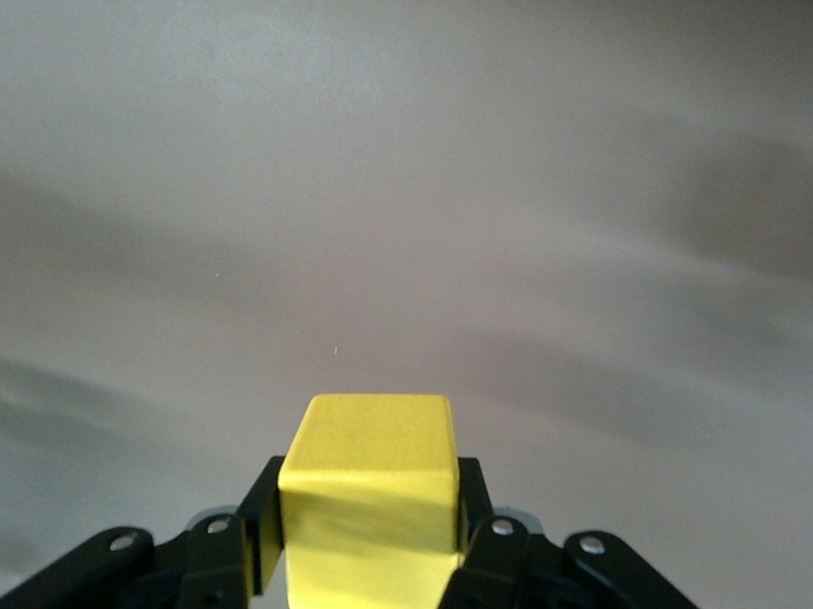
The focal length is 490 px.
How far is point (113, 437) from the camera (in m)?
0.520
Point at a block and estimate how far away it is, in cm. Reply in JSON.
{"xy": [367, 463], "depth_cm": 13.6}
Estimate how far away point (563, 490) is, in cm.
48.7
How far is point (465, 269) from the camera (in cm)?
43.3
